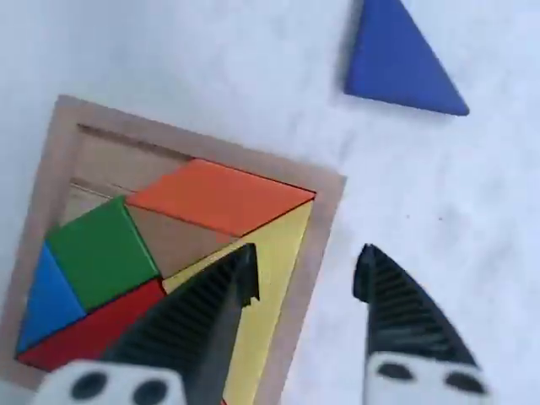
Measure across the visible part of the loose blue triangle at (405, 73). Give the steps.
True size ≈ 3.0 cm
Edges: (400, 104), (415, 24)
Apparent size = sqrt((415 - 400)^2 + (104 - 24)^2) = 81 px
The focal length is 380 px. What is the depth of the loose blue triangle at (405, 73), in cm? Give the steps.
Distance from the camera = focal length * true size / apparent size = 380 * 3.0 / 81 = 14.1 cm
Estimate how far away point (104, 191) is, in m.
0.15
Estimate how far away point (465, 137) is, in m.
0.15
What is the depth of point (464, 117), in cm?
15.0
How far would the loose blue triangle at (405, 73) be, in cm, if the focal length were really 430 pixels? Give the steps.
Distance from the camera = focal length * true size / apparent size = 430 * 3.0 / 81 = 15.9 cm
